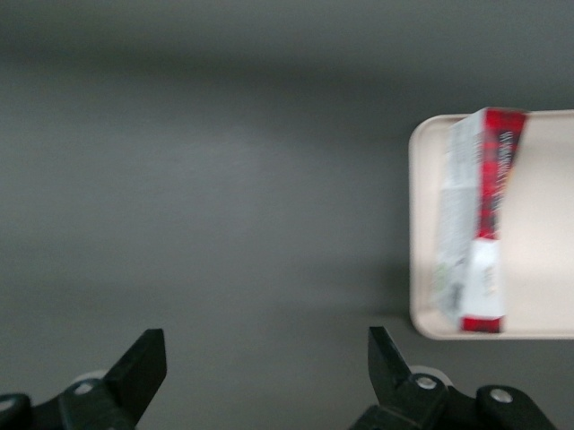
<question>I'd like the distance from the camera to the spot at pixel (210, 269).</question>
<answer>Estimated at 43.9 centimeters.</answer>
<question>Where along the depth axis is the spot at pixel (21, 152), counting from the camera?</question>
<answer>Close to 44.7 centimeters.</answer>
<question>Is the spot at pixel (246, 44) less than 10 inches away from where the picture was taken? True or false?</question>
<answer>False</answer>
